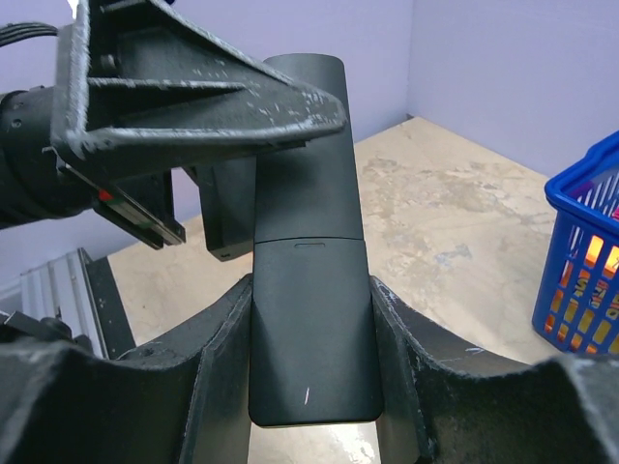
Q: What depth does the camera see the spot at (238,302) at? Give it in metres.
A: 0.112
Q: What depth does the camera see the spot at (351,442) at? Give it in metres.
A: 0.388
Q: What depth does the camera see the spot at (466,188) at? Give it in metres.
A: 0.658
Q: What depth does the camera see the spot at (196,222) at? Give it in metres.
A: 0.676
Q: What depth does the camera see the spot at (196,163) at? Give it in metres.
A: 0.125
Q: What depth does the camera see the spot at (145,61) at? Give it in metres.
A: 0.132
